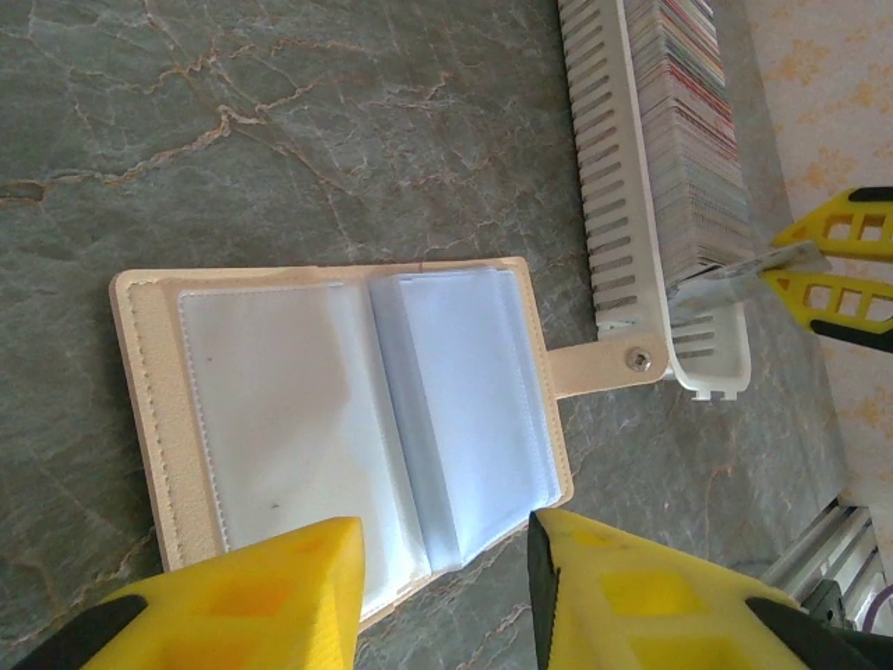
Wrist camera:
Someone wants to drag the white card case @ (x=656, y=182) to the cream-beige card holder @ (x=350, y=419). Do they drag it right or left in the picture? left
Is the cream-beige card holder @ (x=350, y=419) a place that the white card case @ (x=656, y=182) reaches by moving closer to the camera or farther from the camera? closer
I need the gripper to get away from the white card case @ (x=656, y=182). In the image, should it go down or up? down
